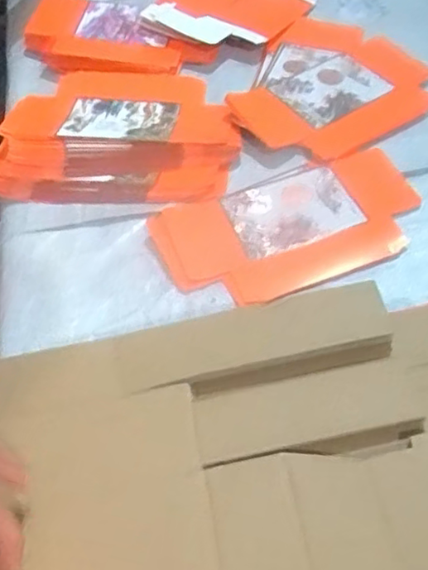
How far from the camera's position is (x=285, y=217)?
63.8cm

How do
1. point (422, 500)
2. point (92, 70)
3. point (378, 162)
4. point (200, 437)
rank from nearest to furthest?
point (422, 500), point (200, 437), point (378, 162), point (92, 70)

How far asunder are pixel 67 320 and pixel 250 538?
26.6 centimetres

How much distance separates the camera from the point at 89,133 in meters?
0.729

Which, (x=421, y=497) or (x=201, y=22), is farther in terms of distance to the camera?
(x=201, y=22)

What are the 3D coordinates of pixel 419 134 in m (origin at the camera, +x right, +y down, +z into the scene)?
(0.230, -0.169, 0.698)

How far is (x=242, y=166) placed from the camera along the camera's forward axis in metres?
0.701

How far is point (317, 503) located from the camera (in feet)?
1.308

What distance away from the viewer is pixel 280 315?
468 millimetres

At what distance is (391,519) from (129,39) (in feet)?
2.403

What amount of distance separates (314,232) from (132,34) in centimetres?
45.1

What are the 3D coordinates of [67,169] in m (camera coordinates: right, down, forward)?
(-0.159, -0.126, 0.690)

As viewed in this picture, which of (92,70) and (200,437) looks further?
(92,70)

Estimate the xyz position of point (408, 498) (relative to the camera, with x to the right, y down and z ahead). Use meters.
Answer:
(0.122, 0.134, 0.391)

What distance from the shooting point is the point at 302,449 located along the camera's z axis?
1.361 ft

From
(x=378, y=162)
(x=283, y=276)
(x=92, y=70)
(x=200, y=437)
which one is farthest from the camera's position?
(x=92, y=70)

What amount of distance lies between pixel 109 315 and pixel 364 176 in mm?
307

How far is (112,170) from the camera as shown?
0.689m

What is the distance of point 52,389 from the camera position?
46.1 cm

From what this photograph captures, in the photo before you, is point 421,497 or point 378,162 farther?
point 378,162

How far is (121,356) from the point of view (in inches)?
18.27

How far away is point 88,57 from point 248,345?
53.4 centimetres
